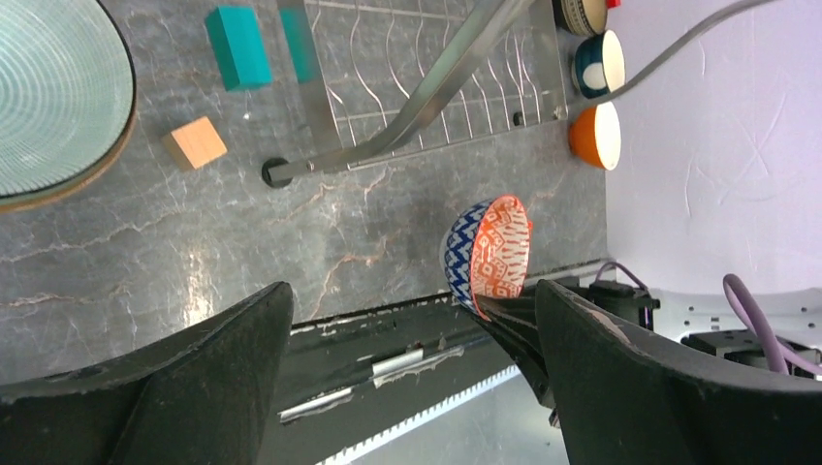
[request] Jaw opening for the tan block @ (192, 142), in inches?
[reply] 1.2 in
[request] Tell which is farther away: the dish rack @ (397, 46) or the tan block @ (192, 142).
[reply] The dish rack
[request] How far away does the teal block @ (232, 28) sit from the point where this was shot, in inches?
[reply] 10.9 in
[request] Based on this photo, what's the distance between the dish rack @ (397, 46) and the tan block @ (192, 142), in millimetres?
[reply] 242 mm
